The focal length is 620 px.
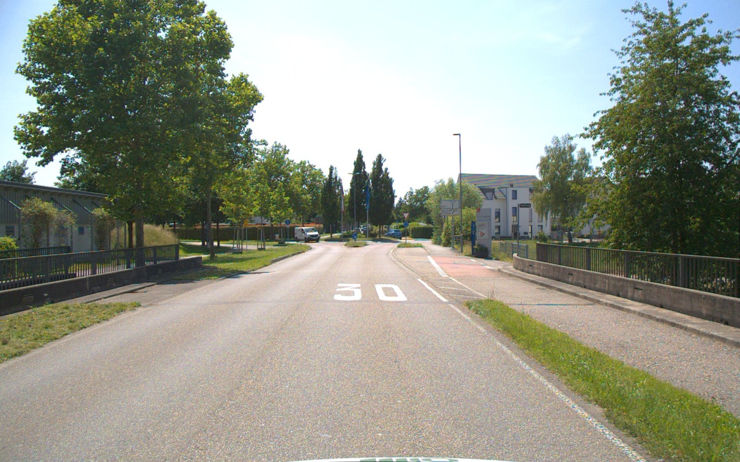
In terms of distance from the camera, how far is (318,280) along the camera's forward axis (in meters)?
18.1

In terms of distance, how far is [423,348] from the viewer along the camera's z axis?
802 cm

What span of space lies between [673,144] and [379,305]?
11287 mm

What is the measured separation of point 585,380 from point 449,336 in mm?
2949

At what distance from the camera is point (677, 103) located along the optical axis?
18624 mm

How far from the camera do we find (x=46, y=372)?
281 inches

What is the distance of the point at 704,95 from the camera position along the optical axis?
64.6ft

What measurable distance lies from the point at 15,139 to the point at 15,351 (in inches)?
871

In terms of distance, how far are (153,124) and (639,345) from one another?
19382 mm

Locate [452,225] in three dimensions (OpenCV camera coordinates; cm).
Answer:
(699, -12, 5694)

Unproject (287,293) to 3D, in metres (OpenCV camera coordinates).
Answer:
(-2.08, 1.48, 14.61)

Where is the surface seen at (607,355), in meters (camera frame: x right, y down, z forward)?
(2.80, 1.48, 7.53)

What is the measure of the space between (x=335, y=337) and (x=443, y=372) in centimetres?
239

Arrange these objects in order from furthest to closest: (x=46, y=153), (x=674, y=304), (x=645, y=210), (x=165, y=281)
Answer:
(x=46, y=153) > (x=645, y=210) > (x=165, y=281) > (x=674, y=304)

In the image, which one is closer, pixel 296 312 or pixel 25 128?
pixel 296 312

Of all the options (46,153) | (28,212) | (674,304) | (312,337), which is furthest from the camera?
(28,212)

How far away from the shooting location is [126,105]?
2348 centimetres

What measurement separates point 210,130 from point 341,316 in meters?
16.6

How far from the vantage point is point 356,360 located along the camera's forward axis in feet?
23.6

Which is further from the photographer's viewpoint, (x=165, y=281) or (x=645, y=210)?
(x=645, y=210)

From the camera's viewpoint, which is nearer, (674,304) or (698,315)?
(698,315)

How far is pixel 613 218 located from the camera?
20.2 meters

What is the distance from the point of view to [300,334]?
29.0 feet
